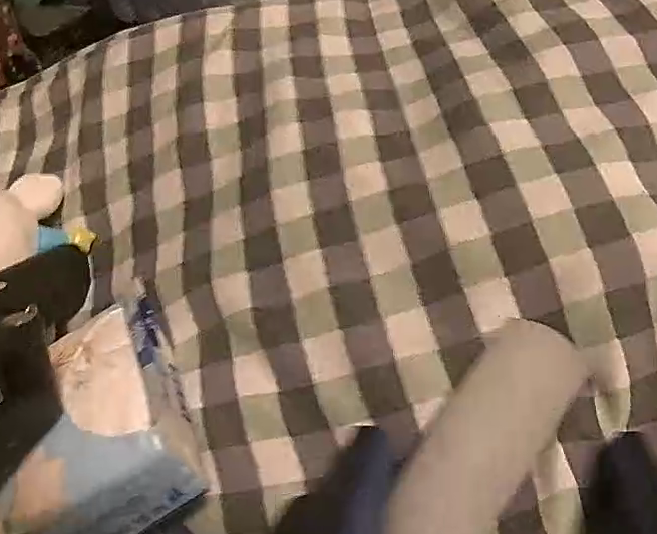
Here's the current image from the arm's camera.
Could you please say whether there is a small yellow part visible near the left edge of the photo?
Yes, there is a small yellow part near the left edge.
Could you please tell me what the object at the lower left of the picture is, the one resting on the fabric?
A tissue pack or box
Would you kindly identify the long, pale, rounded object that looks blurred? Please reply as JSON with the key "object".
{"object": "pale tube-like object"}
Which of the blue-and-white tissue pack at pixel column 98, row 464 and the point at column 28, row 123 is the camera farther from?
point at column 28, row 123
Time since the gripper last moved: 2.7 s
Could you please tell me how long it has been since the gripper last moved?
It has been 2.7 seconds since the gripper last moved.
How much distance separates the camera from the point at column 35, row 80 (cm)? Digits only.
22.2
